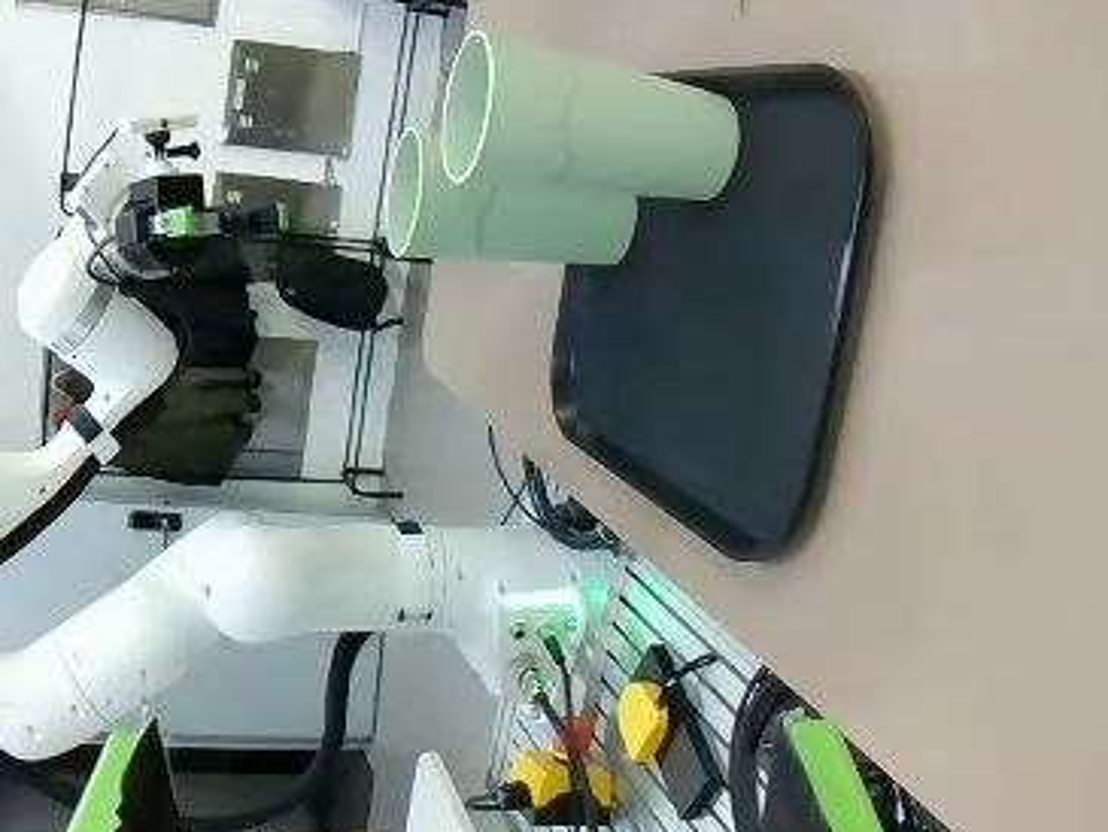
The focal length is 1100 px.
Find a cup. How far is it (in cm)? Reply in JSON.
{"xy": [535, 113], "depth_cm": 56.2}
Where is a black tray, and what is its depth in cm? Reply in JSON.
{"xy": [696, 350], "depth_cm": 65.3}
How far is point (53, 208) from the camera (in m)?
4.173
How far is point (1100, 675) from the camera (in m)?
0.346
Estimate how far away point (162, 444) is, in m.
4.159
